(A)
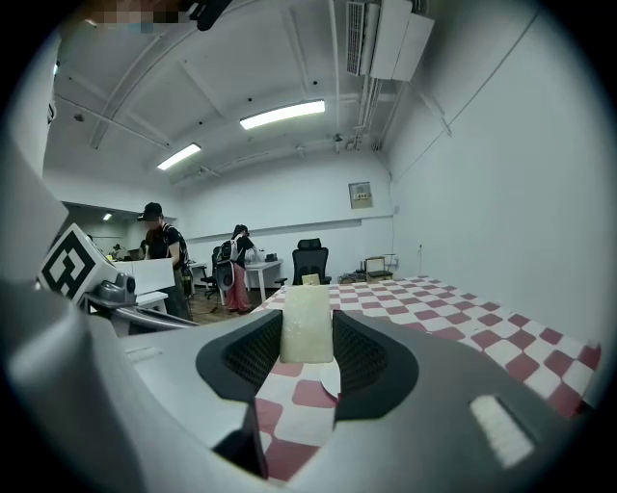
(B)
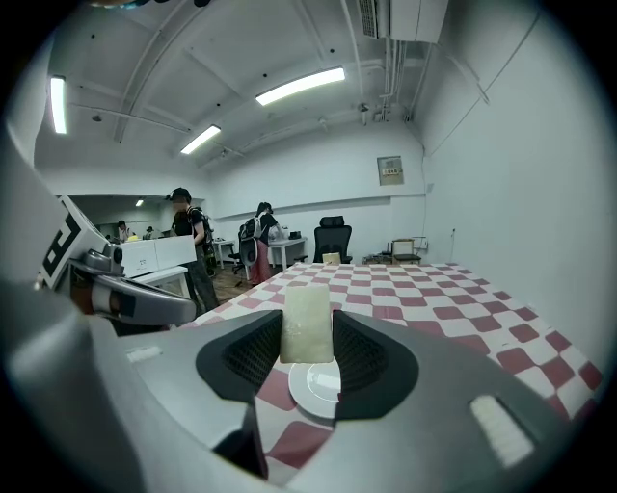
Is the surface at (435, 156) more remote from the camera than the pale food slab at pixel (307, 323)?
Yep
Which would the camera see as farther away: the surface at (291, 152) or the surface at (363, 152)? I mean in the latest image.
The surface at (291, 152)
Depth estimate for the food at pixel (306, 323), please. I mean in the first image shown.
0.09 meters
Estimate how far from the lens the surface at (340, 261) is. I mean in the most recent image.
1.56 meters
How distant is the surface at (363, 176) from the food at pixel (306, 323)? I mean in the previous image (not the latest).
2.60 meters
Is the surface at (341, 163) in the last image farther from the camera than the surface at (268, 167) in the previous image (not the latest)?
Nope
